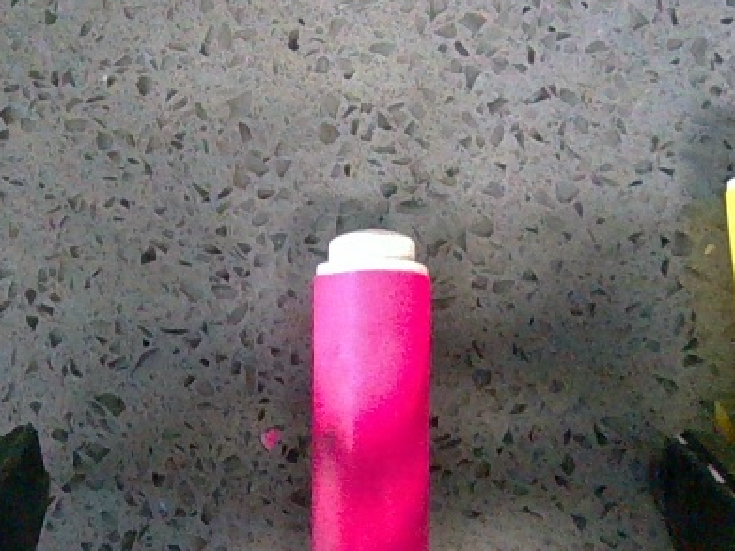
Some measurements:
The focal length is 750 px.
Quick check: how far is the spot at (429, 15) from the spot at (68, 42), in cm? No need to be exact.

roughly 6 cm

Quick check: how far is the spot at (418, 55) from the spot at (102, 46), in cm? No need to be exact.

roughly 5 cm

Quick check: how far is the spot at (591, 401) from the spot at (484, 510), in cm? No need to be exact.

roughly 2 cm

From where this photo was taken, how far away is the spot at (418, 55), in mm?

roughly 113 mm

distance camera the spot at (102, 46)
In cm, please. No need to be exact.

roughly 11 cm

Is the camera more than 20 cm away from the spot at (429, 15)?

no

